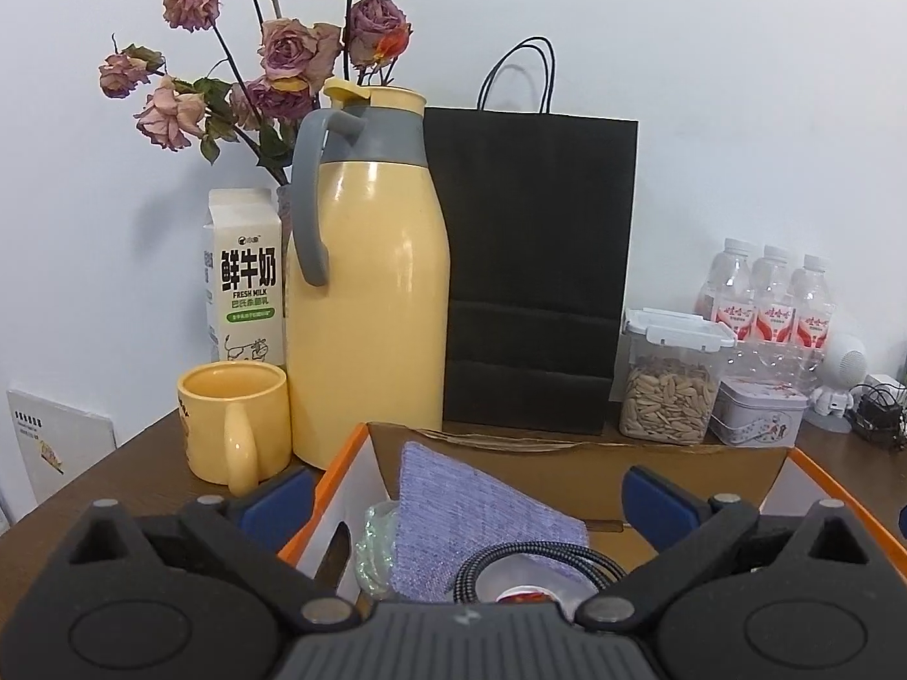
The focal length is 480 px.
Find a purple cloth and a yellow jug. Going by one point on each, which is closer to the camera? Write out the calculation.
Purple cloth: pixel (452, 510), depth ≈ 24.9 cm
Yellow jug: pixel (366, 258), depth ≈ 34.2 cm
Compare the depths: 24.9 < 34.2
Closer: purple cloth
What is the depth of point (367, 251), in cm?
34.2
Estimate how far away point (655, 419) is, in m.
0.481
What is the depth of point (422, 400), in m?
0.401
